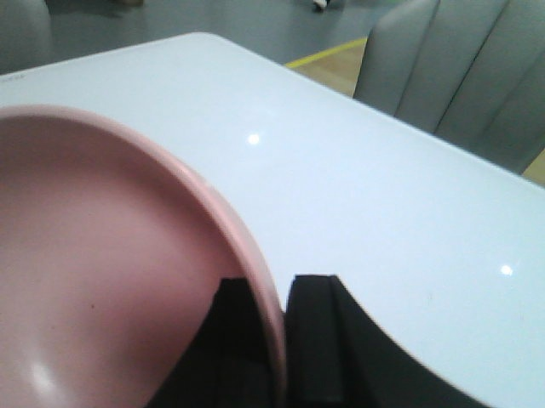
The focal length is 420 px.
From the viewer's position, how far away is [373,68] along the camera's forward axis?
41.02 inches

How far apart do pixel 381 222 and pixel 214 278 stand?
36.2cm

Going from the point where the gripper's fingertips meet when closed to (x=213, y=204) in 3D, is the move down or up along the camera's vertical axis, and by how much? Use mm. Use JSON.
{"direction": "up", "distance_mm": 29}

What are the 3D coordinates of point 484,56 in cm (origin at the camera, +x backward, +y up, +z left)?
(-98.3, 32.1, -49.8)

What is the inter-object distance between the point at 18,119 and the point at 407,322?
13.95 inches

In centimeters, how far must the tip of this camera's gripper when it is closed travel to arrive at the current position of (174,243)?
5.4

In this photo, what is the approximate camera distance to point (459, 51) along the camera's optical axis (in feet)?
3.296

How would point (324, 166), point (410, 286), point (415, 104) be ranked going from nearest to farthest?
point (410, 286)
point (324, 166)
point (415, 104)

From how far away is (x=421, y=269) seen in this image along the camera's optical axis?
43.2 cm

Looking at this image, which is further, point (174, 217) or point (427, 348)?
point (427, 348)

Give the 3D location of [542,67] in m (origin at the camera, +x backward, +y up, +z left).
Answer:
(-0.877, 0.264, -0.567)

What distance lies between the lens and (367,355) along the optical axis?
0.078m

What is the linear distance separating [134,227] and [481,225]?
1.504 feet

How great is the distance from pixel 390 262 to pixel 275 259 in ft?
0.397

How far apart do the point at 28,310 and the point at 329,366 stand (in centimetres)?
12.8

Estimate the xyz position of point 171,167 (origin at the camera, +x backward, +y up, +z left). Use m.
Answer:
(-0.109, 0.007, 0.026)

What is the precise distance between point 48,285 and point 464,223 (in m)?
0.461

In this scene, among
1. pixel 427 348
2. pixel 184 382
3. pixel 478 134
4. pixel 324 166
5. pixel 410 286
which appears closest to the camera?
pixel 184 382

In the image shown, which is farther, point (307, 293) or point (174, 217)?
point (174, 217)

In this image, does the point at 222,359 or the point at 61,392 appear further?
the point at 61,392

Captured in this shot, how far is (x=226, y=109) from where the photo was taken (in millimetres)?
616

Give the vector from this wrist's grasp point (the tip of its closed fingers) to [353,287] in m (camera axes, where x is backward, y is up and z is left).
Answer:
(-0.285, -0.057, -0.077)

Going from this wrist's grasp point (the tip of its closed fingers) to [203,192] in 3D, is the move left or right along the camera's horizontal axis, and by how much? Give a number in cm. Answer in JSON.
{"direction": "left", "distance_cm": 2.0}

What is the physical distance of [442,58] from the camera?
3.351 ft

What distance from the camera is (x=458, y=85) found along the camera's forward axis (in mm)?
1040

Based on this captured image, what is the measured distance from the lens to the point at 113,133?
0.115 m

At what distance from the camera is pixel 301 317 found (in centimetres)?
9.4
